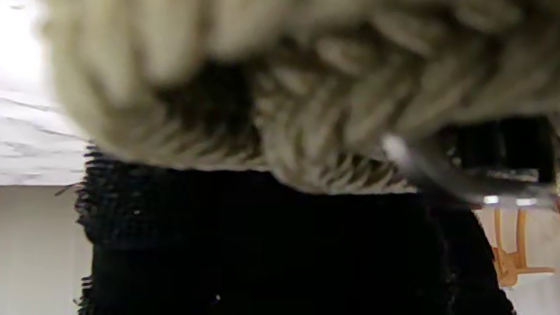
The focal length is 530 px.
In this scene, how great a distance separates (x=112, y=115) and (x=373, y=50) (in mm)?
29

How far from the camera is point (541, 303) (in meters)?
0.727

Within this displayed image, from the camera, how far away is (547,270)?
745 millimetres

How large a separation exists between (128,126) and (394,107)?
30 millimetres

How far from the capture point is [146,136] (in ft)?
0.213

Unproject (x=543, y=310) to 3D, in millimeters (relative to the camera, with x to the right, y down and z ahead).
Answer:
(385, 227, 729)

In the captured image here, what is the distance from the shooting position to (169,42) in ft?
0.182

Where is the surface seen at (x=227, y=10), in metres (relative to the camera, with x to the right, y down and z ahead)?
(-0.005, -0.014, 0.052)

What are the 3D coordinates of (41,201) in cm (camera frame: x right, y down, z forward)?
(-20.7, 3.8, 53.5)

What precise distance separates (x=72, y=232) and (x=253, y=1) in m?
0.520

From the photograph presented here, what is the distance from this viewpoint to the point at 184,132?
2.57 inches

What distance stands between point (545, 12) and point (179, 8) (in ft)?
0.118

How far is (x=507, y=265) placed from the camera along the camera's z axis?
71.3 cm

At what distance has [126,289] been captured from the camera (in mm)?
113

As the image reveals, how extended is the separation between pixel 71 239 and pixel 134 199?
1.475ft

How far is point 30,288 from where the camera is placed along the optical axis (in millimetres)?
510

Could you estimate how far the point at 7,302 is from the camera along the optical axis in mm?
502
